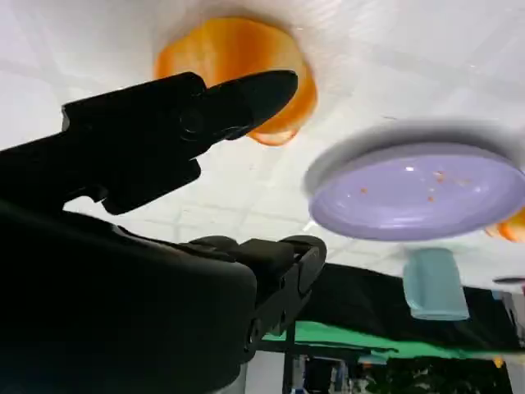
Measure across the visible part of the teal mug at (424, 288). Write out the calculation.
True size ≈ 8.5 cm
Opposite edges: (404, 293), (460, 280)
Size in the image = √((460 - 404)² + (293 - 280)²) = 57 px
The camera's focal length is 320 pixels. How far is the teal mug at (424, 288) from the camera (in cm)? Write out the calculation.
Distance from the camera = focal length · true size / size in the image = 320 · 8.5 / 57 = 47.7 cm
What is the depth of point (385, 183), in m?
0.317
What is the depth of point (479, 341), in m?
0.906
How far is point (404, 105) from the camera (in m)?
0.221
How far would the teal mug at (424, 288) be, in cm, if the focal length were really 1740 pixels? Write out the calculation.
Distance from the camera = focal length · true size / size in the image = 1740 · 8.5 / 57 = 259.5 cm
